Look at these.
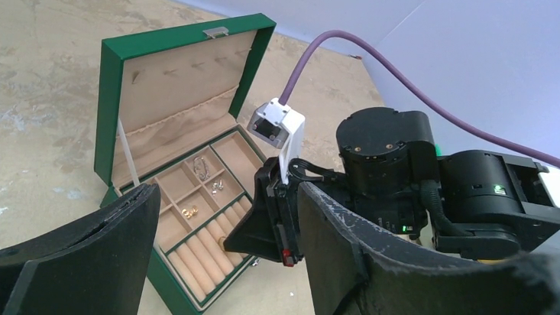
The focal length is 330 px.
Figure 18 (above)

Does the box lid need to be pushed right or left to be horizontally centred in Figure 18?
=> Right.
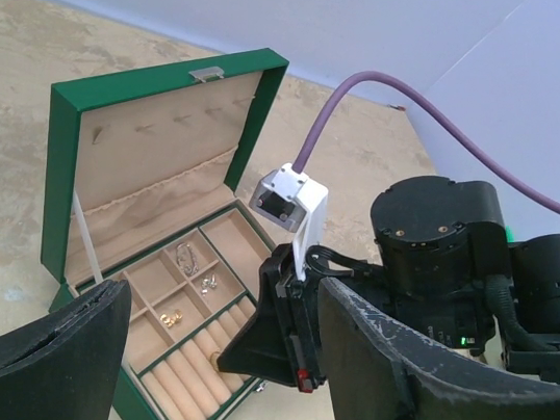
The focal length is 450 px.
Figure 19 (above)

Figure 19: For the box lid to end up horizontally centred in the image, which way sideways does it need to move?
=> Right.
